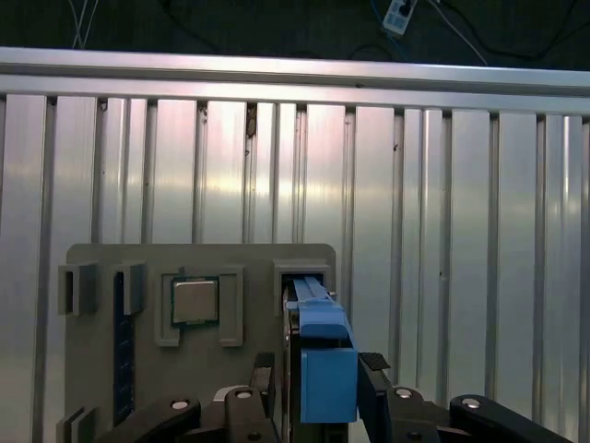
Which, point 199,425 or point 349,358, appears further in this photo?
point 349,358

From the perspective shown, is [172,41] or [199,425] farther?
[172,41]

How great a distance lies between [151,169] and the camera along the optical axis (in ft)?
0.969

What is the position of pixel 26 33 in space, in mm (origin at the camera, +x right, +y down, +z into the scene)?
(-848, -613, 1147)

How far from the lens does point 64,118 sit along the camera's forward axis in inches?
11.42

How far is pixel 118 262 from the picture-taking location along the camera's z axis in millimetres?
278

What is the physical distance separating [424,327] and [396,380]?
0.049 meters

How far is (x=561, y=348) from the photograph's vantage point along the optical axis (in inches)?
11.66

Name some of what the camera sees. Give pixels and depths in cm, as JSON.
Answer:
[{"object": "blue carrier", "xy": [324, 364], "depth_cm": 13.0}, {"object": "processor chip", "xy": [194, 300], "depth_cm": 27.1}]

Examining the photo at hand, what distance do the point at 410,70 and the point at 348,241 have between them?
149 millimetres

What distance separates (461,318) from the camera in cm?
29.5

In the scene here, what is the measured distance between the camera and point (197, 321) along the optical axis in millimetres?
272

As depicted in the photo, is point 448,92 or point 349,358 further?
point 448,92

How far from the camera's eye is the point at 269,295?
0.281 meters

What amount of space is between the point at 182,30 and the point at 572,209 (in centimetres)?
118.7

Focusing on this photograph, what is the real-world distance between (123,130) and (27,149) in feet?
0.254

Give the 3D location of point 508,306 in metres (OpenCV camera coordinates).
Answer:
(0.176, 0.065, 0.296)

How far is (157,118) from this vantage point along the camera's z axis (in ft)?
0.959
